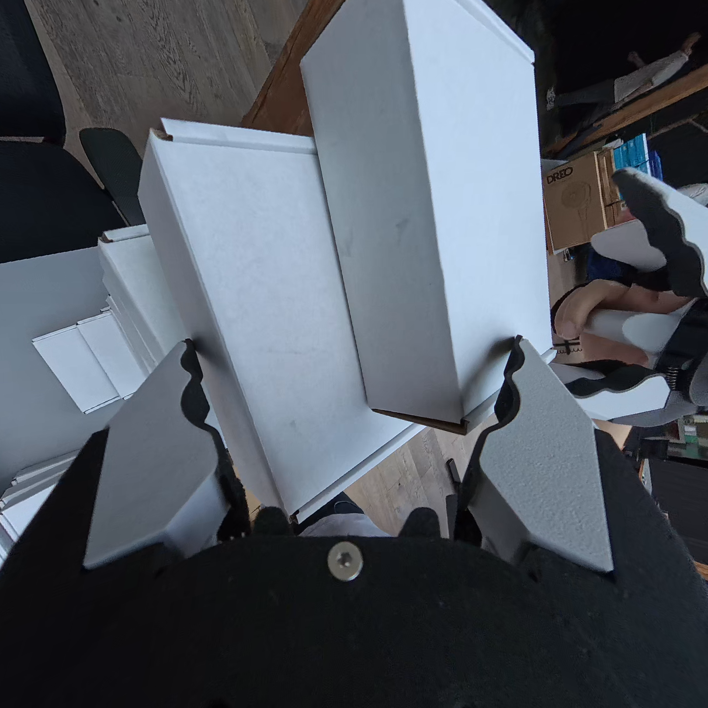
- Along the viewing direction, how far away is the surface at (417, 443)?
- Roughly 2351 mm.
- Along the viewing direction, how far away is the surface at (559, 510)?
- Roughly 60 mm.
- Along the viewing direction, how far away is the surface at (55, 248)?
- Roughly 708 mm.
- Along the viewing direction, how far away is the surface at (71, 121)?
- Roughly 1144 mm.
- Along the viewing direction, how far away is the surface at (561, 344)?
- Roughly 3216 mm.
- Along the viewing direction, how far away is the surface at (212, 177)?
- Roughly 104 mm.
